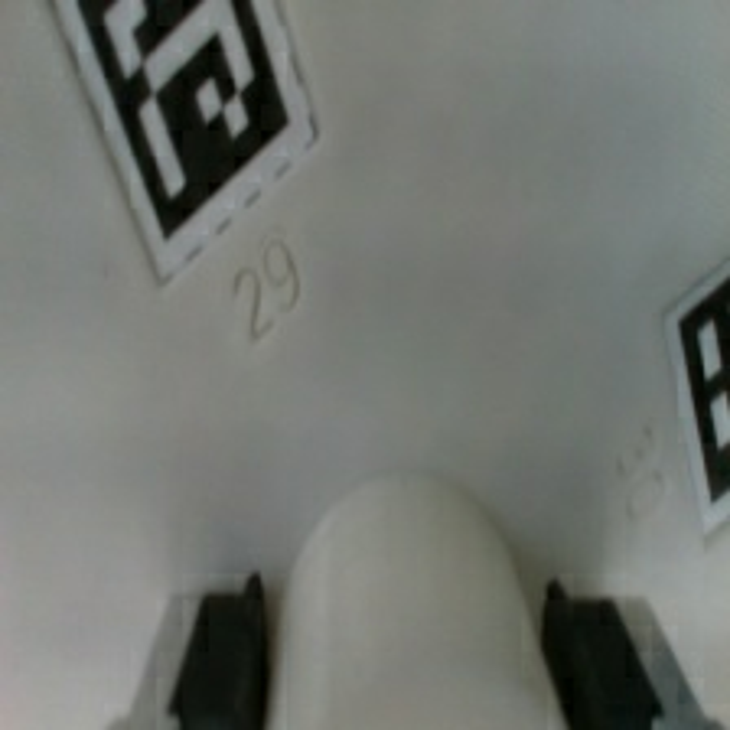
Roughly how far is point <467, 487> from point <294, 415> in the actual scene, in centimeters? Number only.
2.6
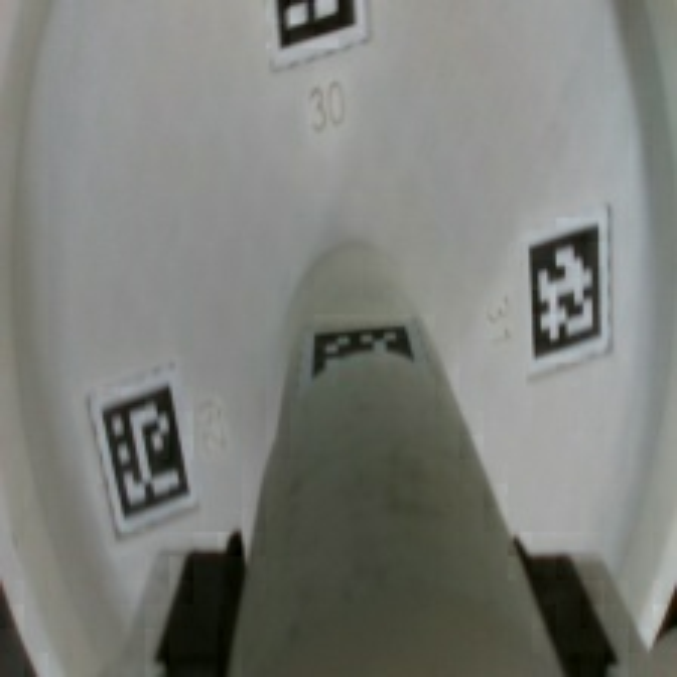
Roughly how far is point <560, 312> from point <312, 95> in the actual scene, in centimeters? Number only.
8.0
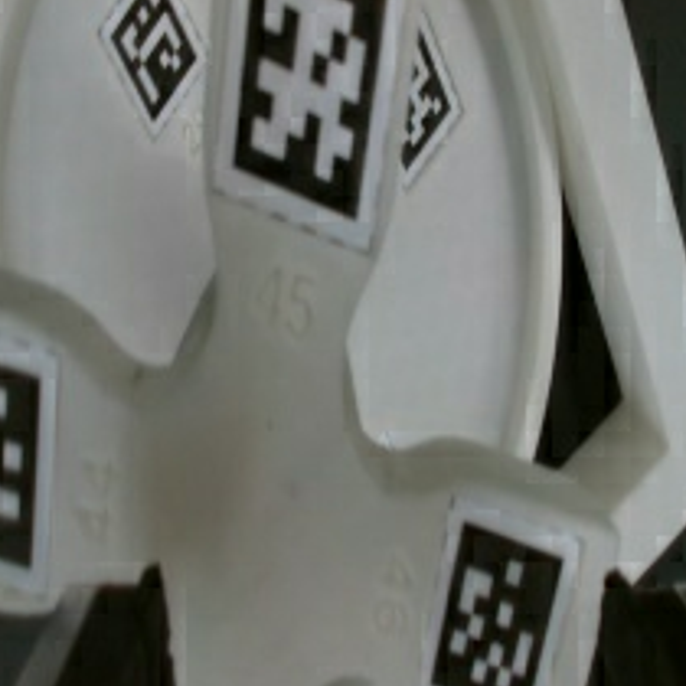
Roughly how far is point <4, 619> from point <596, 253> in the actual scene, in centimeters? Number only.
24.2
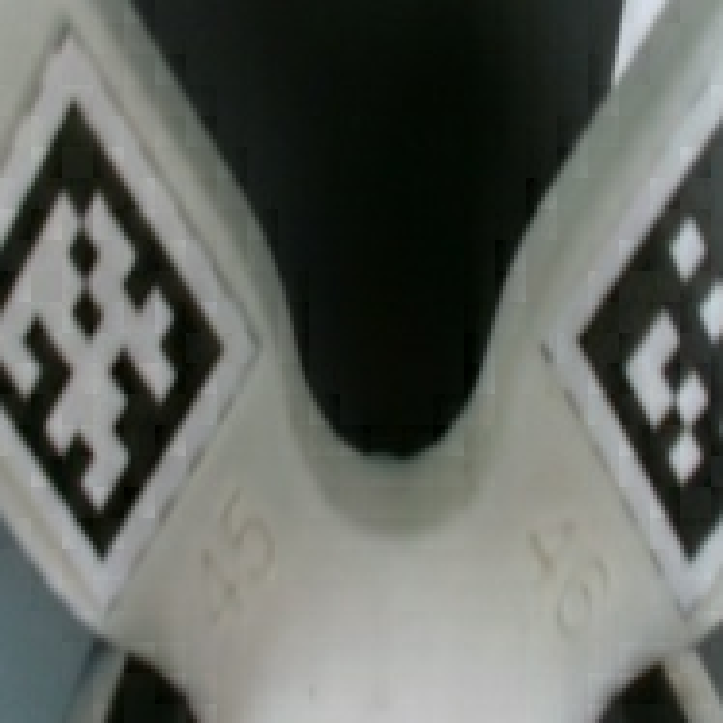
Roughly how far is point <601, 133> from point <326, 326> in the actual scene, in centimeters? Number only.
4.8
